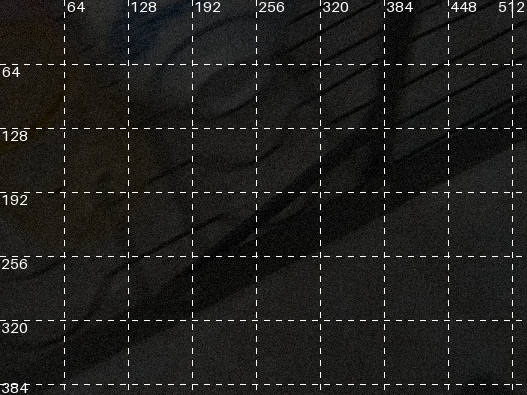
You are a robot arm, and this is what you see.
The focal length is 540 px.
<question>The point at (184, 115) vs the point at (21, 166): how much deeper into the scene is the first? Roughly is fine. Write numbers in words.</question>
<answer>eleven centimetres</answer>
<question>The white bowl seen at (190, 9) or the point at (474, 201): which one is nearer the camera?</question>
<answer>the white bowl seen at (190, 9)</answer>
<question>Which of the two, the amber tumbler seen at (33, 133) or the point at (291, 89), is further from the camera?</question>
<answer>the point at (291, 89)</answer>
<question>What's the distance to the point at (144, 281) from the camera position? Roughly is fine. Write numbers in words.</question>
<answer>thirty centimetres</answer>
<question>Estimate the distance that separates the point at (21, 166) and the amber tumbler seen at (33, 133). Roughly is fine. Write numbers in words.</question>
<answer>two centimetres</answer>
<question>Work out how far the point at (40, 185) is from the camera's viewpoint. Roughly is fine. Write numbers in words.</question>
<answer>twenty-four centimetres</answer>
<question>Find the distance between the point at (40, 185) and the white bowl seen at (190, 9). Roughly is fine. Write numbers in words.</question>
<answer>ten centimetres</answer>
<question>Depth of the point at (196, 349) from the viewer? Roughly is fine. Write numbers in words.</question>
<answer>twenty-nine centimetres</answer>
